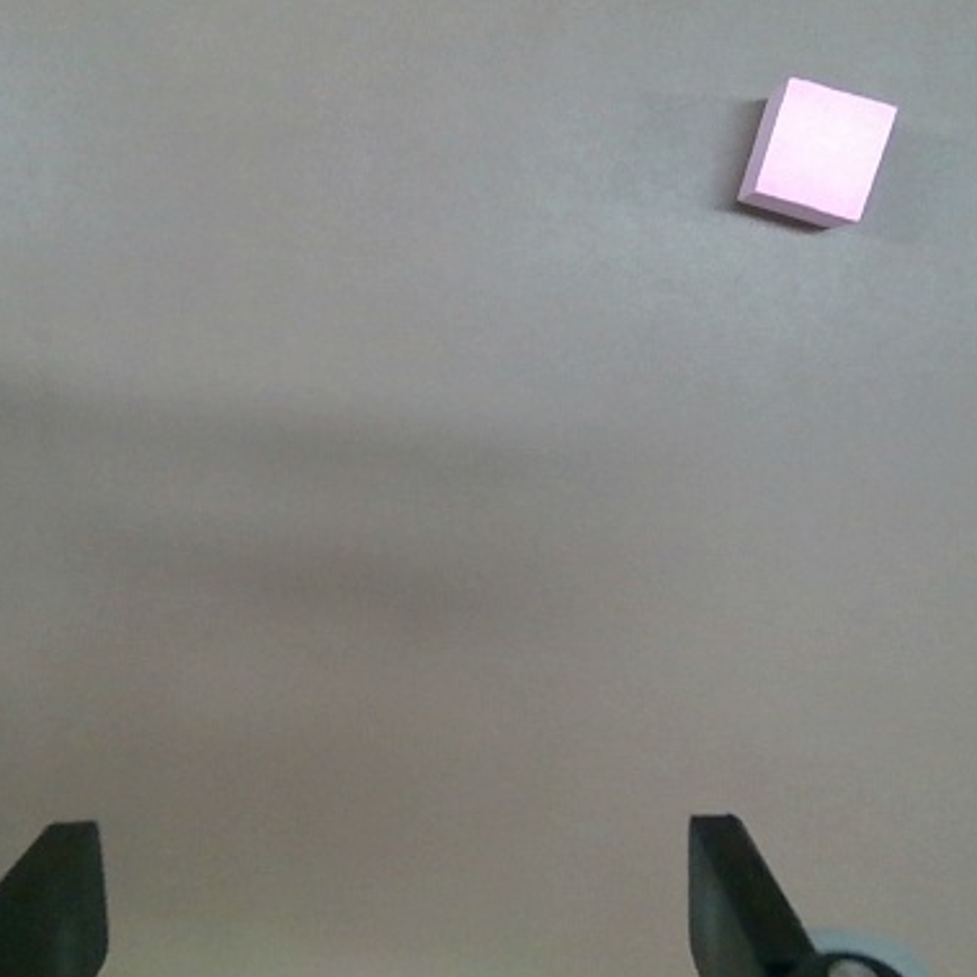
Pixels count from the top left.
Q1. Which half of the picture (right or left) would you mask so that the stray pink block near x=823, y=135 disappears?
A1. right

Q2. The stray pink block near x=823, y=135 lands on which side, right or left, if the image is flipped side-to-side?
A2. left

